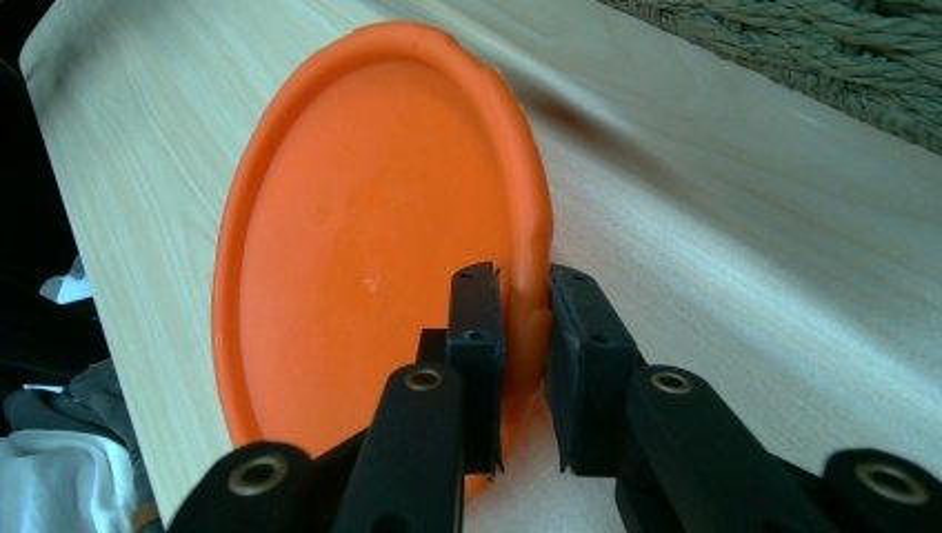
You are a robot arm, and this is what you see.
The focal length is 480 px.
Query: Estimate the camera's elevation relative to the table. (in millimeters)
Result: About 130 mm
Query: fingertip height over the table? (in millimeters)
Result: About 29 mm
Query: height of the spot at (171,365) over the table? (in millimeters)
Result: About 0 mm
